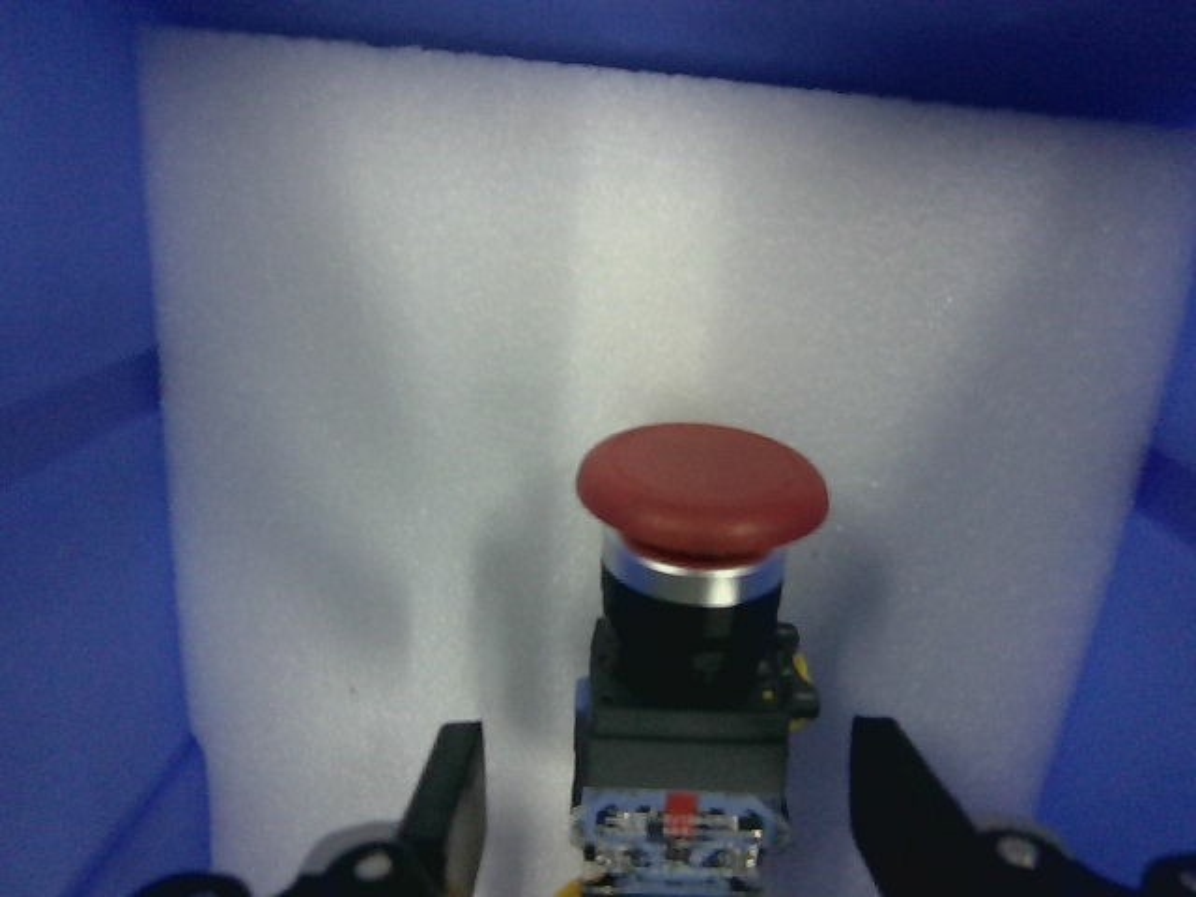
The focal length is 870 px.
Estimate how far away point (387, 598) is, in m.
0.168
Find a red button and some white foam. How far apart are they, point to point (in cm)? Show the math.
Red button: at (696, 494), depth ≈ 12.8 cm
White foam: at (445, 270), depth ≈ 14.9 cm
Offset in the image plane ≈ 5.5 cm
Depth offset = 14.9 - 12.8 = 2.1 cm
Total distance = sqrt(offset in the image plane^2 + depth offset^2) = sqrt(5.5^2 + 2.1^2) = 5.9 cm
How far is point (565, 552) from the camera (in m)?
0.164
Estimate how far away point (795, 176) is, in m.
0.142
